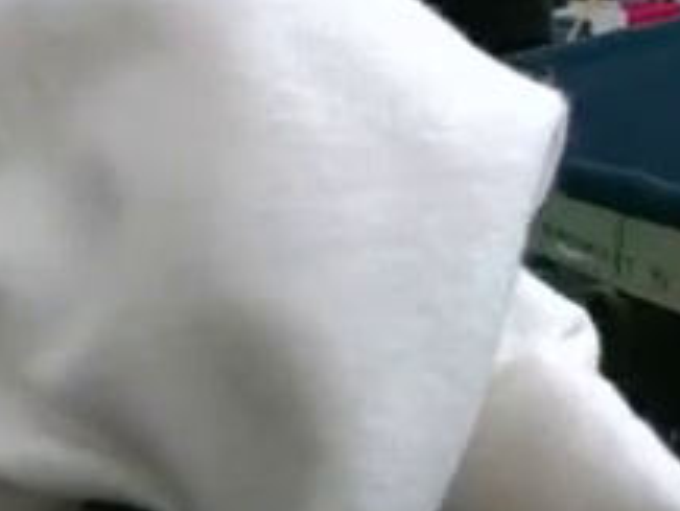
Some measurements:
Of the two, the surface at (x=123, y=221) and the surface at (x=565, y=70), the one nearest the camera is the surface at (x=123, y=221).
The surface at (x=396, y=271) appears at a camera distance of 0.09 meters.
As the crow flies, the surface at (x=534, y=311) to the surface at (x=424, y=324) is 0.03 meters.
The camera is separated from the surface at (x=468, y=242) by 0.09 meters.
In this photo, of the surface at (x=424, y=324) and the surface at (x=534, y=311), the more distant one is the surface at (x=534, y=311).
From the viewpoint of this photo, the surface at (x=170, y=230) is 0.09 meters away.
